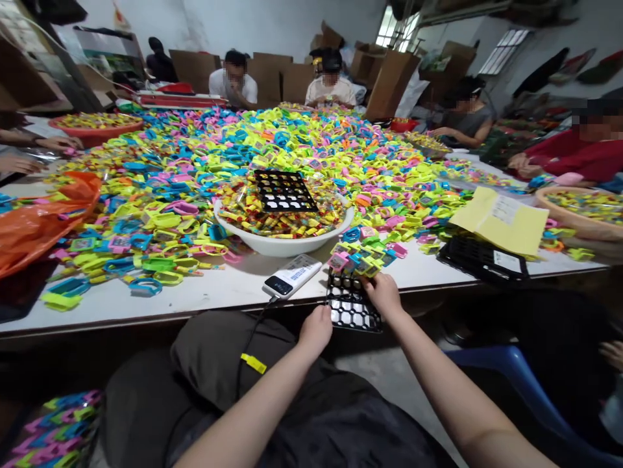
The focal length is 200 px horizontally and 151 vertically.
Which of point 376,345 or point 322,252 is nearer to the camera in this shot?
point 322,252

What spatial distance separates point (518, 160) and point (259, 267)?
1728 millimetres

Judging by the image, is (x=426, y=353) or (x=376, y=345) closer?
(x=426, y=353)

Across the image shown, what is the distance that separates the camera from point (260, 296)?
0.429 m

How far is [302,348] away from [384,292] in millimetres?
208

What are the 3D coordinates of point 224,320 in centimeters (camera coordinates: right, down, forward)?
(-15.3, 20.0, 35.0)

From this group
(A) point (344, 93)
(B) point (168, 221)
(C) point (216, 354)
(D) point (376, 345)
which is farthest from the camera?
(A) point (344, 93)

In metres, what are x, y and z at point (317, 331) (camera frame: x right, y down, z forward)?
(0.011, 0.239, 0.377)

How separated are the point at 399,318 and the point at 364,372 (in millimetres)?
683

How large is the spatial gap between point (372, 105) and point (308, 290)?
2.106 metres

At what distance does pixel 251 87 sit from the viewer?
6.004 ft

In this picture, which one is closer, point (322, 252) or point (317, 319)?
point (317, 319)

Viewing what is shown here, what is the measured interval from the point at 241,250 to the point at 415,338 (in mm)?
431

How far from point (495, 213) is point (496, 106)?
5653mm

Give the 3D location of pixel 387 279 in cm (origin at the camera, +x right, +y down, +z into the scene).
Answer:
(16.4, 13.3, 45.1)

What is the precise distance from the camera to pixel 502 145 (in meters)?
2.917

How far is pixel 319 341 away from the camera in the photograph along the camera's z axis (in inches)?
14.15

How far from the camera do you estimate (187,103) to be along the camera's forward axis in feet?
3.654

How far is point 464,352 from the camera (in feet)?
2.957

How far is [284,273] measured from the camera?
0.467 m

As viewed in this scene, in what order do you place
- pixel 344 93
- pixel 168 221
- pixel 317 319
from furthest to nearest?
pixel 344 93
pixel 168 221
pixel 317 319

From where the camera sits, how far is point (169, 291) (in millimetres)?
434

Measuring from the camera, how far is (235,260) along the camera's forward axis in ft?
1.602
